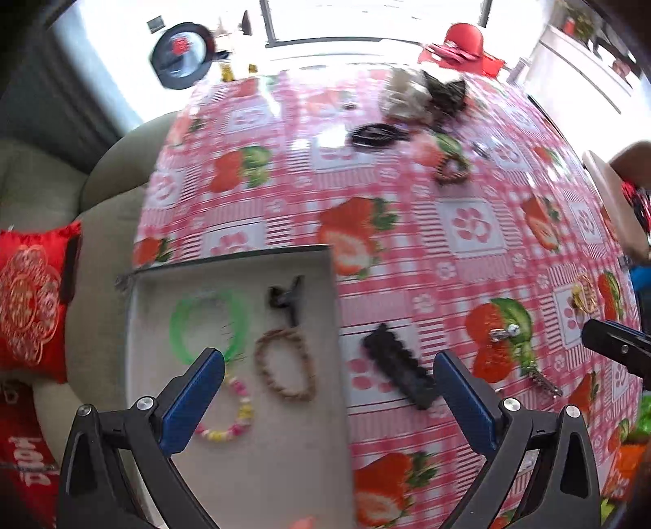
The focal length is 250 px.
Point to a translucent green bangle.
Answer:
(180,322)

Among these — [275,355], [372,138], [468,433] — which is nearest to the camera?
[468,433]

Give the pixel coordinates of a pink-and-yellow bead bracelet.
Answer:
(243, 412)

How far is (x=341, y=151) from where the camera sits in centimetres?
27.8

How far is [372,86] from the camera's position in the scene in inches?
13.22

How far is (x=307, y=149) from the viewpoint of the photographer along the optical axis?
28.4 centimetres

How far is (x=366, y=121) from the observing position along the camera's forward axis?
0.979 feet

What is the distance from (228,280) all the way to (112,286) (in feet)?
1.095

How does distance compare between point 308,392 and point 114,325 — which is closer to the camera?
point 308,392

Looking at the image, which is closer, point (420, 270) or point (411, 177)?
point (420, 270)

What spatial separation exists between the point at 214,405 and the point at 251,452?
53mm

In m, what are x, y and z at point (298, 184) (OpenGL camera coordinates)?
(-0.032, 0.104, -0.264)

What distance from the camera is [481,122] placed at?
0.298 metres

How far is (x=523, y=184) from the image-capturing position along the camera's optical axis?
0.251 metres

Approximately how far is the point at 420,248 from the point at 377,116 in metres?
0.217

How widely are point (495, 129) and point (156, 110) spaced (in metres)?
1.110

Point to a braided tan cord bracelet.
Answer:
(285, 366)

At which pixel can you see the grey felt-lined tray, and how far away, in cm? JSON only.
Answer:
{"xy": [261, 467], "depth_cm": 16.5}

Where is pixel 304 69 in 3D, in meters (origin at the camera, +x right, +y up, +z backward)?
(-0.047, 0.421, -0.377)

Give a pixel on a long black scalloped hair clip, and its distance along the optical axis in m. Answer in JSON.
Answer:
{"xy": [397, 364], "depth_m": 0.190}

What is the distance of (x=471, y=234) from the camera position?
0.230 m

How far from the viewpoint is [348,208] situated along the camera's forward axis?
248 mm
